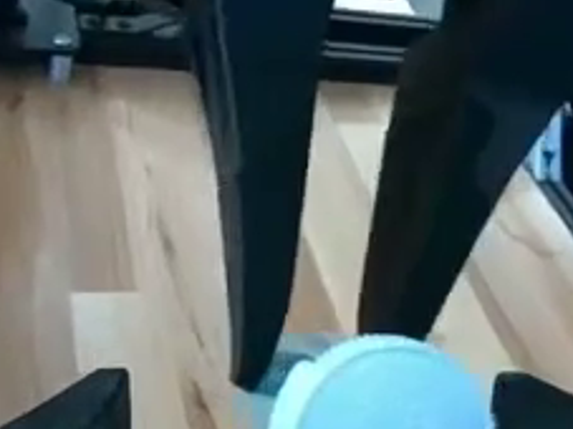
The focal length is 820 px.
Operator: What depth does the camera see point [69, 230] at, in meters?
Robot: 0.415 meters
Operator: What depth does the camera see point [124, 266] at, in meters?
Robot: 0.406 meters
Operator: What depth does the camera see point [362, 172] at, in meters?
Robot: 0.518 meters
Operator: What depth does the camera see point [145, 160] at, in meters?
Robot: 0.475 meters
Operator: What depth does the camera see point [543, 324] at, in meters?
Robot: 0.451 meters
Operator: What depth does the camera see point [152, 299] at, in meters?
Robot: 0.393 meters
